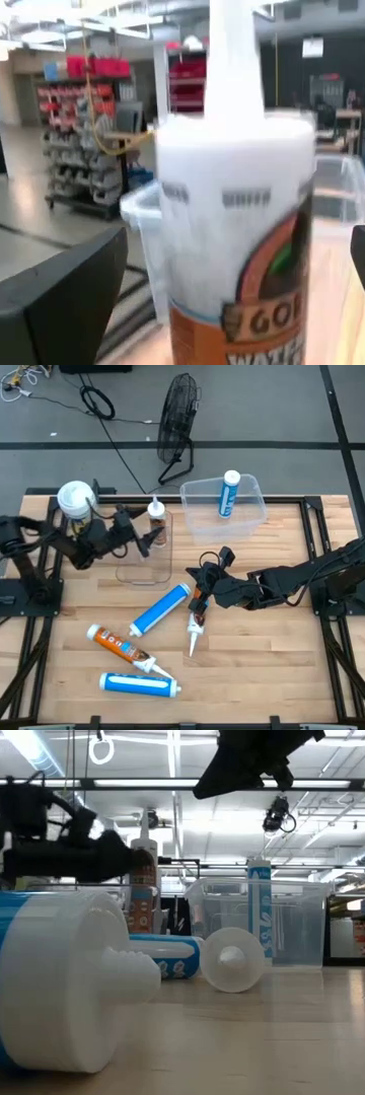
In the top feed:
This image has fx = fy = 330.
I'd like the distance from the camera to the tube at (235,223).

3.3 inches.

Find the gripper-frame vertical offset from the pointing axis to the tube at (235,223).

Up: 0.7 inches.

